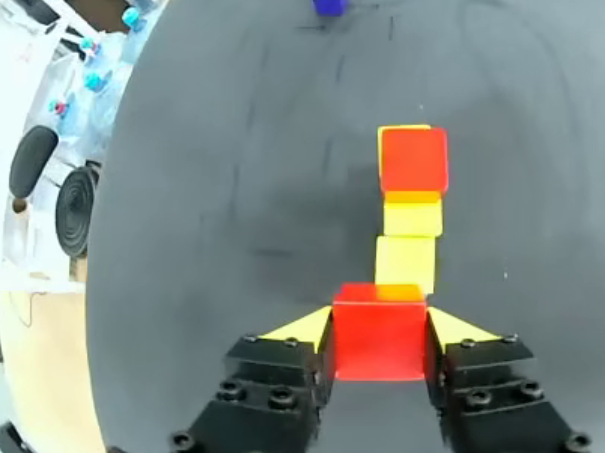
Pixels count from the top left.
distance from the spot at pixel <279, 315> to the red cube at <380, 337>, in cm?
17.5

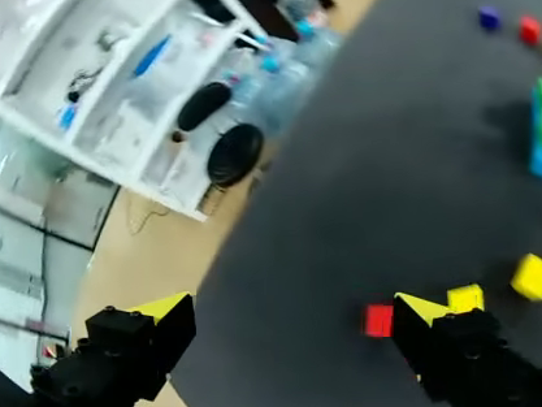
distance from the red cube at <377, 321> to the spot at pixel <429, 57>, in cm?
38.2

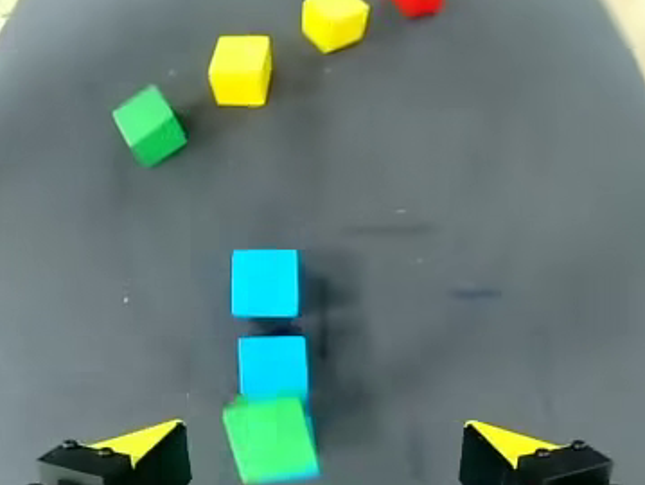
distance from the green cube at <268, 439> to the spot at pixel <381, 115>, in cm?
19.1

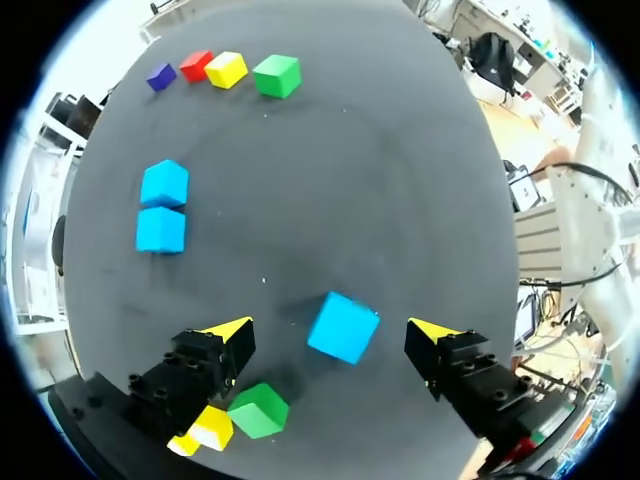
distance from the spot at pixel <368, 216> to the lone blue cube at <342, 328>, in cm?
7.6

